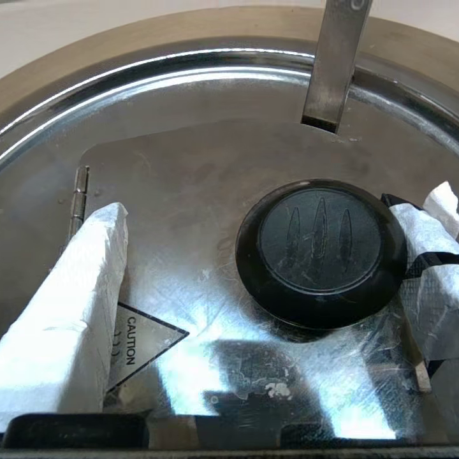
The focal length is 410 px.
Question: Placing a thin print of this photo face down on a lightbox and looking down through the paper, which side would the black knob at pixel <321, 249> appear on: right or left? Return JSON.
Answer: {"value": "left"}

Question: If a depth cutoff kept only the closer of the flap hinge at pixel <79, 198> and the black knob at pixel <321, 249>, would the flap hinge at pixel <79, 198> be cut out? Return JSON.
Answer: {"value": "yes"}

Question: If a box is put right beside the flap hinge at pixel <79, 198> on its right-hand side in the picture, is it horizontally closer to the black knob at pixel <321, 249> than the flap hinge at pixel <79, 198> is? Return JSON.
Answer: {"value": "yes"}

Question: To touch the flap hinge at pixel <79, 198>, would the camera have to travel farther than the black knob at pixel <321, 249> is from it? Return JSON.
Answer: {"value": "yes"}

